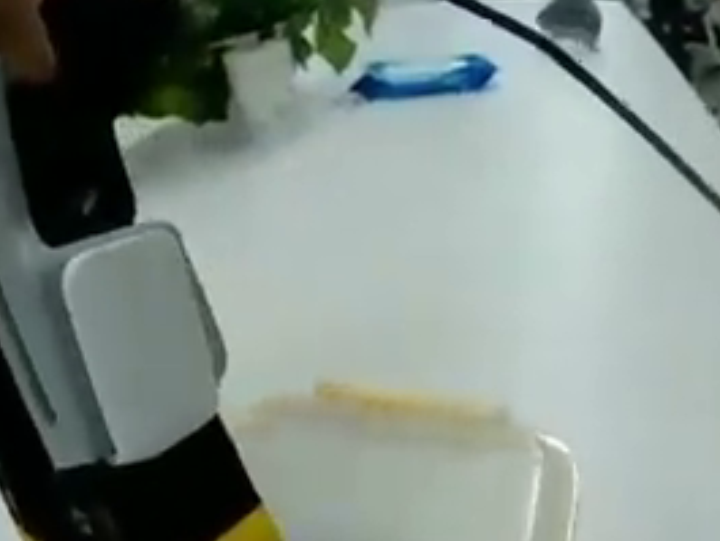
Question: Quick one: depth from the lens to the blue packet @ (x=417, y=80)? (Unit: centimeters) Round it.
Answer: 70 centimeters

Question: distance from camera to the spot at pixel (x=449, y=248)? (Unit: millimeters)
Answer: 379 millimeters

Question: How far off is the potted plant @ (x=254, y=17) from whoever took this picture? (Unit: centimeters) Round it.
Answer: 60 centimeters

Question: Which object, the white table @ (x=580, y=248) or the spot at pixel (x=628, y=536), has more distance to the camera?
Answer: The white table @ (x=580, y=248)

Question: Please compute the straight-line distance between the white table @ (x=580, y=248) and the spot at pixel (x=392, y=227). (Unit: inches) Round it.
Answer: 5 inches

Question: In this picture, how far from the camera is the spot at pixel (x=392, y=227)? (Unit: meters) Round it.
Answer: 0.42 meters

